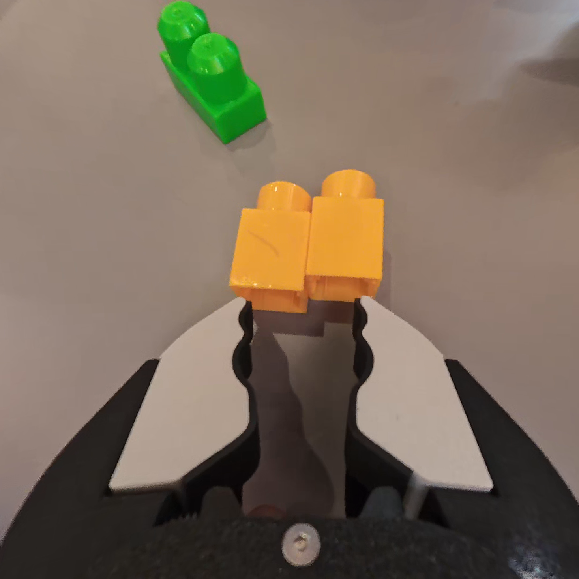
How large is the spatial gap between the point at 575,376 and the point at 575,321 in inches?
1.03

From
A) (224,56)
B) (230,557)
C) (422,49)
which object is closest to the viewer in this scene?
(230,557)

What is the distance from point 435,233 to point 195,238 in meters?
0.13

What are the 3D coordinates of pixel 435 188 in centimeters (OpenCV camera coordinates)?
(8.1, -5.4, 17.8)

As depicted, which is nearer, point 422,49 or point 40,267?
point 40,267

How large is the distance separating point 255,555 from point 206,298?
135 millimetres

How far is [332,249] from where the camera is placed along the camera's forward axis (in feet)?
0.43

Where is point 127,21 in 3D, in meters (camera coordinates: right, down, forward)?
(-0.113, -0.186, 0.256)

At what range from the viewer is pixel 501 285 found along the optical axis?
0.15m

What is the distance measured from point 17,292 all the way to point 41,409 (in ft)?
0.22

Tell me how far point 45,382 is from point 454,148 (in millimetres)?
252

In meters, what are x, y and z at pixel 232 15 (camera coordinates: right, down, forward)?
(-0.038, -0.187, 0.246)

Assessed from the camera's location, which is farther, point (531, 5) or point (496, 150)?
point (531, 5)

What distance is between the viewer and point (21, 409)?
15.8 centimetres

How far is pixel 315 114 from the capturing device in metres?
0.21

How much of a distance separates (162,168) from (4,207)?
96mm

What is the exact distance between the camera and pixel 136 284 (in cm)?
17.7

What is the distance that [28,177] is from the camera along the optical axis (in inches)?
8.38

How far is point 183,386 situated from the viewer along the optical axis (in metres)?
0.08

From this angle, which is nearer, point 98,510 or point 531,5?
point 98,510

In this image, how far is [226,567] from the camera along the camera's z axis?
43 millimetres

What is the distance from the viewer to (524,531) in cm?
4.7

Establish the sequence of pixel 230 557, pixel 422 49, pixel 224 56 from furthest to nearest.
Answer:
pixel 422 49
pixel 224 56
pixel 230 557
